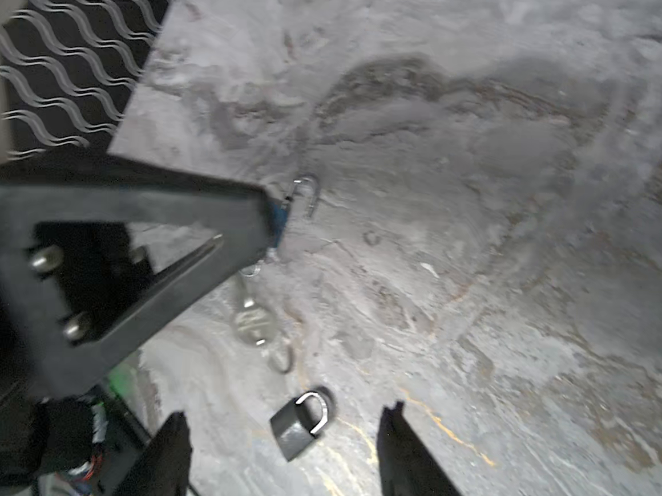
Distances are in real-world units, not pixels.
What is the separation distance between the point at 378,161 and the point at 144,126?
37.5cm

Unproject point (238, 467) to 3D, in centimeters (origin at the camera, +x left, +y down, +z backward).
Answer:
(7.9, 16.9, -32.5)

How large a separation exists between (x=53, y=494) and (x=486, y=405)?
466mm

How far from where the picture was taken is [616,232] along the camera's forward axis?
0.805 feet

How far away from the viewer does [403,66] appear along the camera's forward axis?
0.334 metres

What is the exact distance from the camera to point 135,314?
11.0 centimetres

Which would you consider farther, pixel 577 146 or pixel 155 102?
pixel 155 102

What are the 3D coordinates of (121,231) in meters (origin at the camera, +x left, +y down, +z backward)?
(0.073, -0.006, -0.125)

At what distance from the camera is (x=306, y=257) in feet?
1.114

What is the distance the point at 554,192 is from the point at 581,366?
3.85 inches

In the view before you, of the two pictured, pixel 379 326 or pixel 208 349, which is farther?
pixel 208 349

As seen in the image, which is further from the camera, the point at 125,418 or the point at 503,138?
the point at 125,418

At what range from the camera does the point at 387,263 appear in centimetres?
30.5

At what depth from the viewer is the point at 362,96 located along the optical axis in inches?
13.71

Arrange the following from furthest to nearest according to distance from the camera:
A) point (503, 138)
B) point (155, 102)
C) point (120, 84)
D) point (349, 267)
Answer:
point (120, 84) → point (155, 102) → point (349, 267) → point (503, 138)

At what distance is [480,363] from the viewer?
0.262 meters

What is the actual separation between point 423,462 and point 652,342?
0.692 feet

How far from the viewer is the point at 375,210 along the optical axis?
1.044 feet

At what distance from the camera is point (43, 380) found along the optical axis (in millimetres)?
108

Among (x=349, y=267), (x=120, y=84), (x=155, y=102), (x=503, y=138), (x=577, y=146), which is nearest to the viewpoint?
(x=577, y=146)

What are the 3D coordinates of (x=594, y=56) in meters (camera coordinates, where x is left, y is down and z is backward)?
(-0.172, -0.120, -0.269)

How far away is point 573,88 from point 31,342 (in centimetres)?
32.4

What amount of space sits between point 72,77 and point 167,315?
610 millimetres
